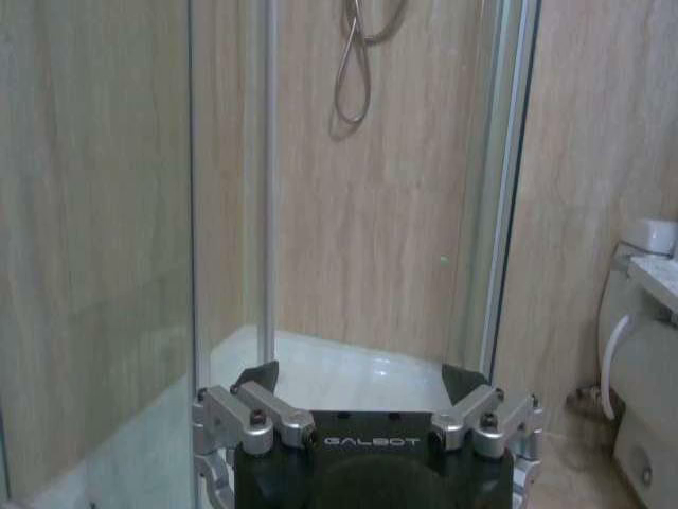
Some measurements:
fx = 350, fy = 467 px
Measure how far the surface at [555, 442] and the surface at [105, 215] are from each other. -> 51.6 in
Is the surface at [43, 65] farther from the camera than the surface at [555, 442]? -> no
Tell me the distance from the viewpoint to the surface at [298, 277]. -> 49.4 in
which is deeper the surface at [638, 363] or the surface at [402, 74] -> the surface at [402, 74]
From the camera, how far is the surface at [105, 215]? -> 21.9 in
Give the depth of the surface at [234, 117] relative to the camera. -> 45.7 in
